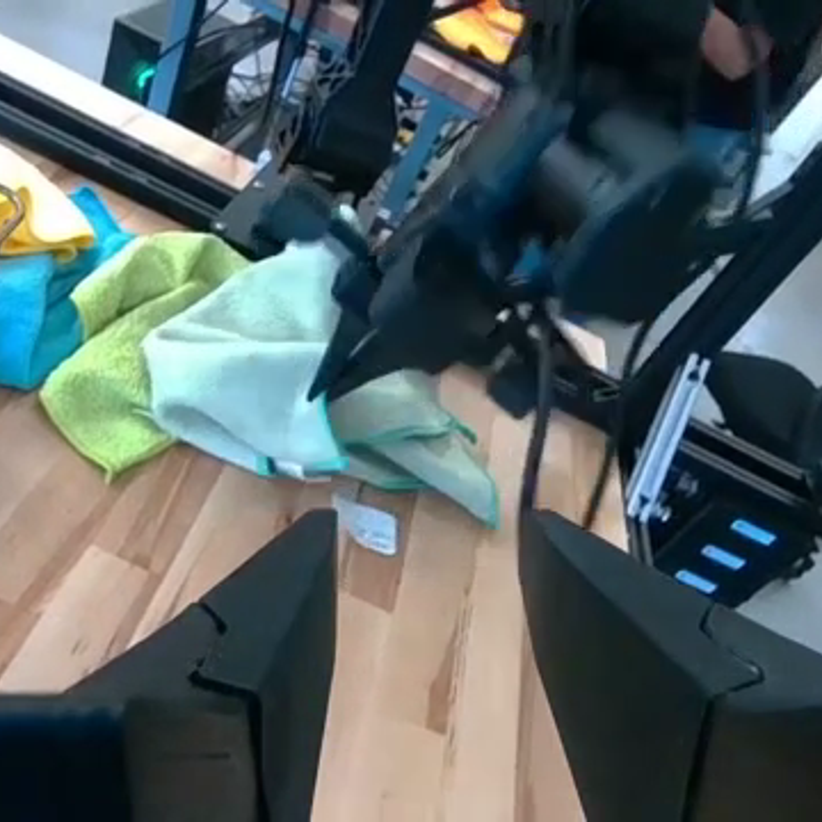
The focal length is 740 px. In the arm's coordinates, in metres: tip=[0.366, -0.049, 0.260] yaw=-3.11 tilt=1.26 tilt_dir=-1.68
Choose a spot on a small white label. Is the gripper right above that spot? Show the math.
Small white label: at (368, 526)
Going straight down, the gripper lands: below the image
Gap right in the image ~ 0.102 m
Gap up in the image ~ 0.267 m
Image right, in the arm's axes = (cos(yaw), sin(yaw)) = (cos(-3.11), sin(-3.11)) = (-1.000, -0.032)
Image up, in the arm's axes = (-sin(yaw), cos(yaw)) = (0.032, -1.000)
Move = gap right * image right + gap up * image up = 0.102 * (-1.000, -0.032) + 0.267 * (0.032, -1.000) = (-0.093, -0.270) m
Goal = tip + move = (0.366, -0.049) + (-0.093, -0.270) = (0.273, -0.319) m
Length of the move = sqrt((-0.093)**2 + (-0.270)**2) = 0.286 m
Lined up (within 0.02 m)? 0.286 >= 0.02, so no
